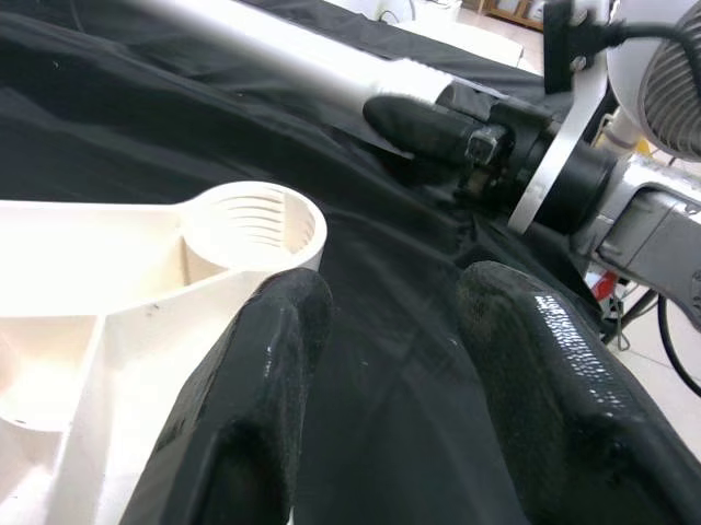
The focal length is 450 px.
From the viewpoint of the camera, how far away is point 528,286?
7.6 centimetres

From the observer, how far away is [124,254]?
168 millimetres

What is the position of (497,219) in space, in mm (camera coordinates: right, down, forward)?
(76, -22, 243)

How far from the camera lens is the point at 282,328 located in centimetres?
6.9

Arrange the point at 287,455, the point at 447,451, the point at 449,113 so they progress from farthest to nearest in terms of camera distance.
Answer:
the point at 449,113, the point at 447,451, the point at 287,455

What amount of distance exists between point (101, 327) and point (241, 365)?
9.0cm

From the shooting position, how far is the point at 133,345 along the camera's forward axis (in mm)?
142

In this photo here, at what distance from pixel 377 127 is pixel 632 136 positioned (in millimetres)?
138

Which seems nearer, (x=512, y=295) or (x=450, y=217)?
(x=512, y=295)

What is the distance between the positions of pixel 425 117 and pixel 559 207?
8.1cm

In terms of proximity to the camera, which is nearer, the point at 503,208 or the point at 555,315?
the point at 555,315

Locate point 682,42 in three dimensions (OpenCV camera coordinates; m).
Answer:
(0.136, -0.092, 0.187)

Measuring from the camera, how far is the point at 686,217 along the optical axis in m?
0.197

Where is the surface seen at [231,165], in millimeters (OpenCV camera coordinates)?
(-73, -54, 255)

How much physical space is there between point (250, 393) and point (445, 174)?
0.208 m

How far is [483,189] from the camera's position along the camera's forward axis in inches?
9.03

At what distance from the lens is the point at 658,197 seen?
0.667 ft

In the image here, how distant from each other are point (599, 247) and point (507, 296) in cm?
17.3

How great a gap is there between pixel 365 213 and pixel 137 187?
4.61 inches

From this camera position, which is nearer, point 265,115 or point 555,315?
point 555,315

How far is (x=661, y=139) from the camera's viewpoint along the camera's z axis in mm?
219

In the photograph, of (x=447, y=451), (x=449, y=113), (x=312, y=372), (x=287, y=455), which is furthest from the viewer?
(x=449, y=113)

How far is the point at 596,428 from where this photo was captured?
5.5 cm
